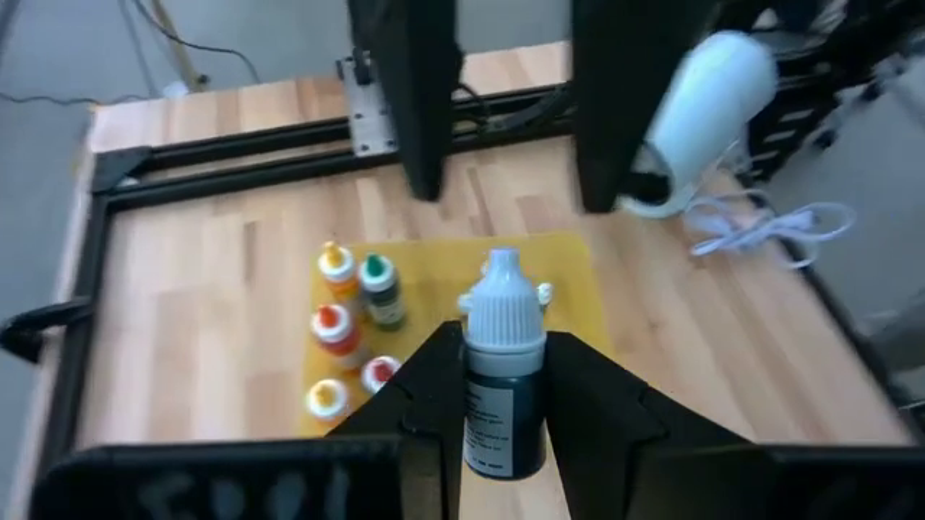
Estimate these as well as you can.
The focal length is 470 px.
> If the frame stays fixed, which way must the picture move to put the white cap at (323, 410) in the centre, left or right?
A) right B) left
A)
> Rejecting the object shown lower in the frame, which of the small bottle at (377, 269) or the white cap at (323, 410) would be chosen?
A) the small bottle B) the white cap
A)
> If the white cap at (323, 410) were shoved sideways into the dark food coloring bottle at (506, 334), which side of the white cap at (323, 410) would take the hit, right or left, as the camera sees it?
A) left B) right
B)
